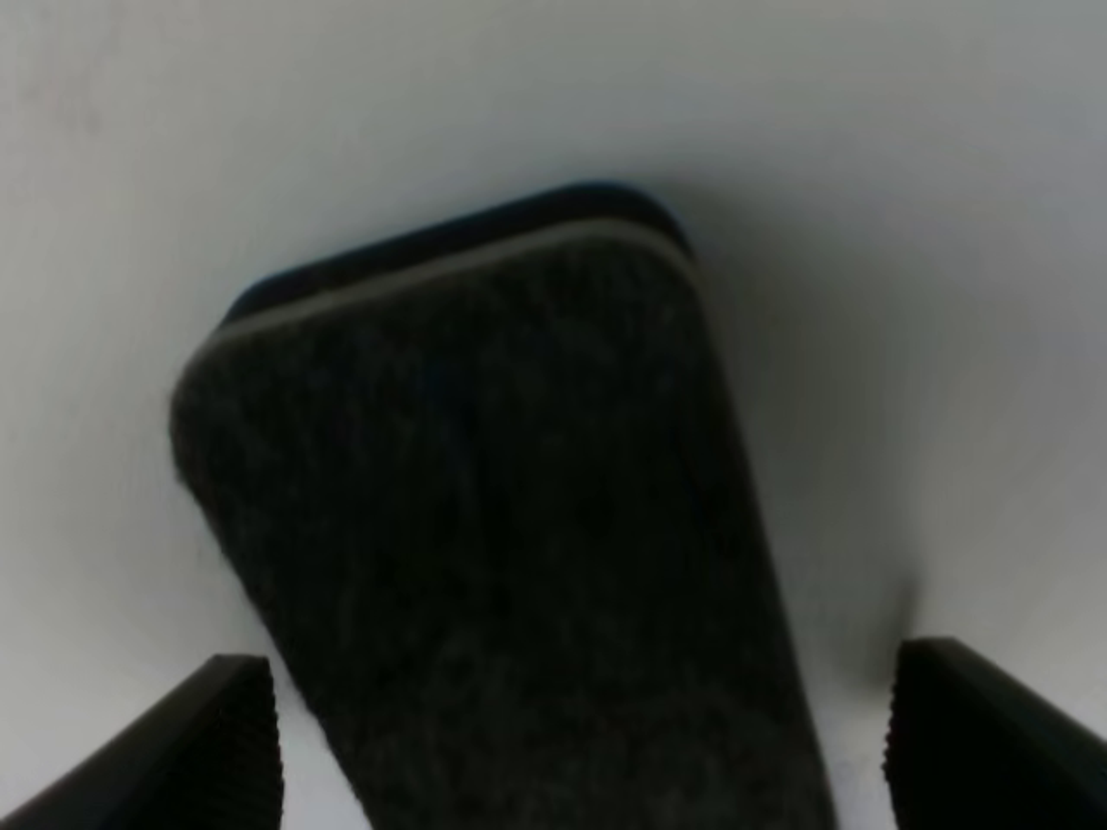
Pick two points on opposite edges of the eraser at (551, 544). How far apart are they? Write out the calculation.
Real size ≈ 4.6 cm
Opposite edges: (262, 617), (755, 494)
Apparent size = √((755 − 262)² + (617 − 494)²) = 508 px
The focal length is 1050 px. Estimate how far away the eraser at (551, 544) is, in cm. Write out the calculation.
Depth = focal length × real size / apparent size = 1050 × 4.6 / 508 = 9.5 cm
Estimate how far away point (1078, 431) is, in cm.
11.4
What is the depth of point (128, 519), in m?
0.112
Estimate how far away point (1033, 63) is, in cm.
9.6
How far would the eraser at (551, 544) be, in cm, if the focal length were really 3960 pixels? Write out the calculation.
Depth = focal length × real size / apparent size = 3960 × 4.6 / 508 = 35.9 cm
